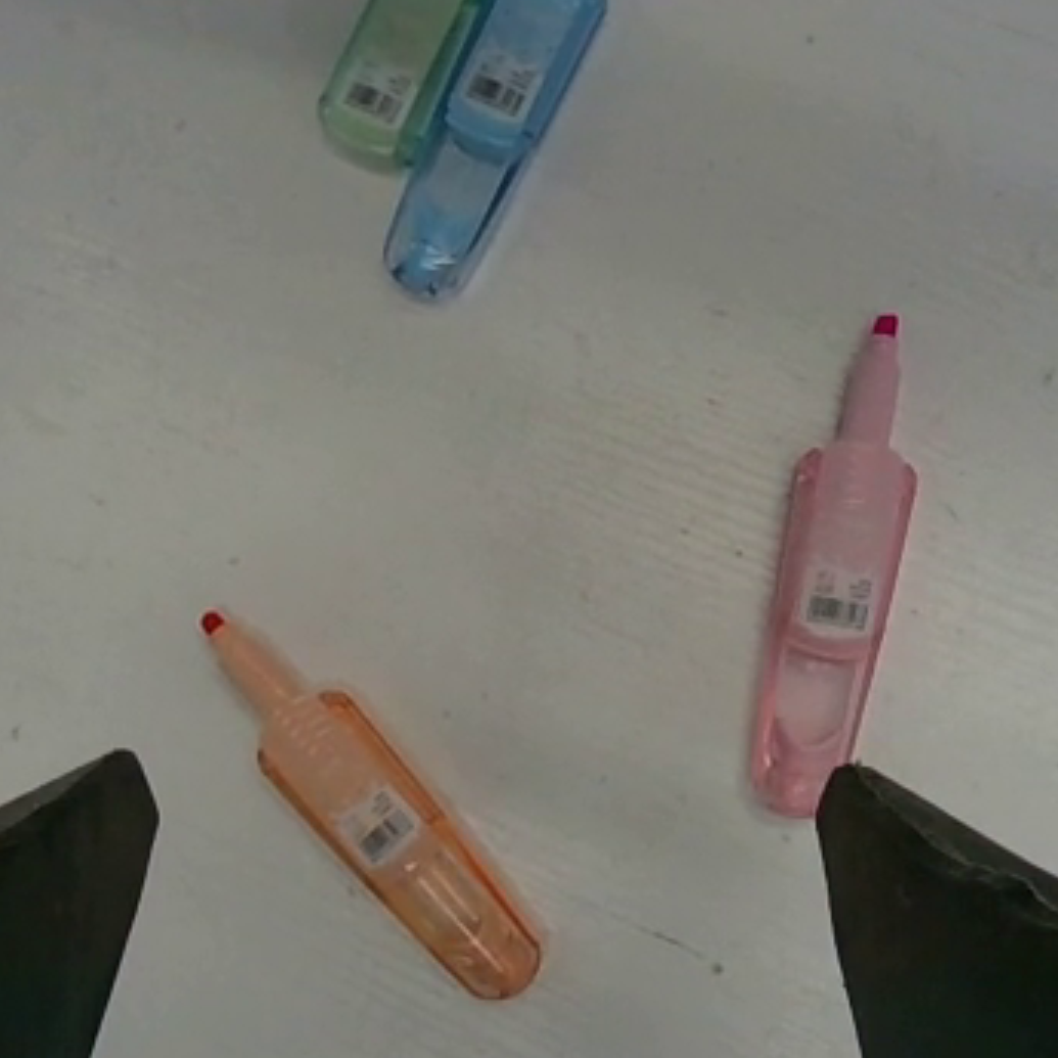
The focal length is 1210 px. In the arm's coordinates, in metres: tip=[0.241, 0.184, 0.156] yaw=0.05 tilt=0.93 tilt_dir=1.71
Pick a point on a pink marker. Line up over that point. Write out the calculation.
Pink marker: at (854, 489)
Where the gripper would land: (577, 755)
Offset right in the picture: about 0.063 m
Offset up in the picture: about 0.061 m
Picture right, in the arm's axes = (cos(yaw), sin(yaw)) = (cos(0.05), sin(0.05)) = (0.999, 0.050)
Picture up, in the arm's axes = (-sin(yaw), cos(yaw)) = (-0.050, 0.999)
Move = offset right * picture right + offset up * picture up = 0.063 * (0.999, 0.050) + 0.061 * (-0.050, 0.999) = (0.060, 0.064) m
Goal = tip + move = (0.241, 0.184) + (0.060, 0.064) = (0.301, 0.248) m
Length of the move = sqrt(0.060^2 + 0.064^2) = 0.088 m
Already lined up (within 0.02 m)? 0.088 >= 0.02, so no
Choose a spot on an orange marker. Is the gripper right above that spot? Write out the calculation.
Orange marker: at (329, 759)
Where the gripper would land: (577, 755)
Offset right in the picture: about -0.058 m
Offset up in the picture: about -0.001 m
Picture right, in the arm's axes = (cos(yaw), sin(yaw)) = (cos(0.05), sin(0.05)) = (0.999, 0.050)
Picture up, in the arm's axes = (-sin(yaw), cos(yaw)) = (-0.050, 0.999)
Move = offset right * picture right + offset up * picture up = -0.058 * (0.999, 0.050) + (-0.001) * (-0.050, 0.999) = (-0.058, -0.004) m
Goal = tip + move = (0.241, 0.184) + (-0.058, -0.004) = (0.183, 0.180) m
Length of the move = sqrt((-0.058)^2 + (-0.004)^2) = 0.058 m
Lined up (within 0.02 m)? 0.058 >= 0.02, so no
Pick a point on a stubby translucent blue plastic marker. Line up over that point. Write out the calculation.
Stubby translucent blue plastic marker: at (547, 13)
Where the gripper would land: (577, 755)
Offset right in the picture: about -0.006 m
Offset up in the picture: about 0.173 m
Picture right, in the arm's axes = (cos(yaw), sin(yaw)) = (cos(0.05), sin(0.05)) = (0.999, 0.050)
Picture up, in the arm's axes = (-sin(yaw), cos(yaw)) = (-0.050, 0.999)
Move = offset right * picture right + offset up * picture up = -0.006 * (0.999, 0.050) + 0.173 * (-0.050, 0.999) = (-0.015, 0.173) m
Goal = tip + move = (0.241, 0.184) + (-0.015, 0.173) = (0.226, 0.357) m
Length of the move = sqrt((-0.015)^2 + 0.173^2) = 0.174 m
Already lined up (within 0.02 m)? 0.174 >= 0.02, so no
